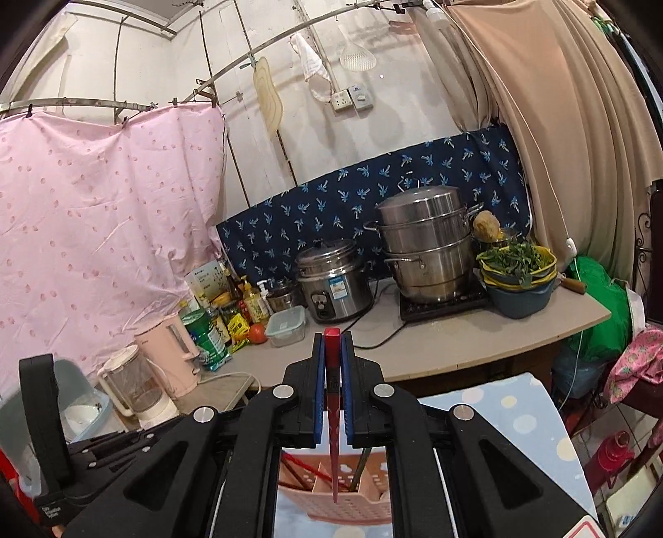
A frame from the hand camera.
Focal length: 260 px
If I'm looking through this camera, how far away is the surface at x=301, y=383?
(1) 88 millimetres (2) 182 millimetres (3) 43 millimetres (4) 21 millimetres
(1) 88 millimetres
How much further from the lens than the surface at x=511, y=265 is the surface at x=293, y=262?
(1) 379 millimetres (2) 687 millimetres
(2) 687 millimetres
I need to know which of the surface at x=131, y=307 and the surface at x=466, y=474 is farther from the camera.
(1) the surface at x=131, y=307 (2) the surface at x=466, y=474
(1) the surface at x=131, y=307
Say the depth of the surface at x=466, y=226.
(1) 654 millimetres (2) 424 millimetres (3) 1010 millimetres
(1) 654 millimetres
